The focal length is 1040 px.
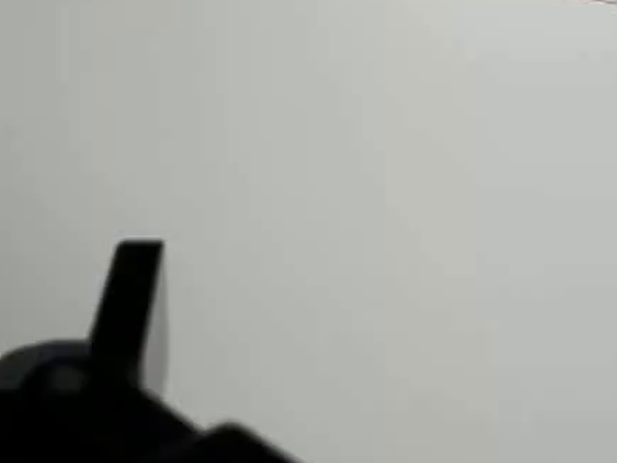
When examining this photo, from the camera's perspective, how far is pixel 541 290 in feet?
1.881

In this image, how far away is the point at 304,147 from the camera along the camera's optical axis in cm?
52.8

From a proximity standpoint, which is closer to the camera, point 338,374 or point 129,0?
point 129,0

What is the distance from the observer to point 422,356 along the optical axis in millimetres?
579

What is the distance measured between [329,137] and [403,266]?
0.083m

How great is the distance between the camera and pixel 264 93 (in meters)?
0.515

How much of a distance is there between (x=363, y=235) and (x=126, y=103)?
142 millimetres

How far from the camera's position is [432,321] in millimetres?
573

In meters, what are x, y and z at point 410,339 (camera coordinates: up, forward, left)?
(-0.058, 0.575, -0.055)

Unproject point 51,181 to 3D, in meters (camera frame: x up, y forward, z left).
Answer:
(0.026, 0.521, 0.131)

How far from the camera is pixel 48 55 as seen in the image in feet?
1.631

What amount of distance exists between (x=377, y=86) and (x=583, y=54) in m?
0.105

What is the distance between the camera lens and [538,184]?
1.804 feet

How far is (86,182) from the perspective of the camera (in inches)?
20.59

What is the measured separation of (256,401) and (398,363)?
8.1cm

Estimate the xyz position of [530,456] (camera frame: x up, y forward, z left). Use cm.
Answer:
(-12.8, 61.0, -12.6)

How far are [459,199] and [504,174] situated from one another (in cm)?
2.7

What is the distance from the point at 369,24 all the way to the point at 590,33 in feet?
0.368

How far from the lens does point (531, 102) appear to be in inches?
20.95
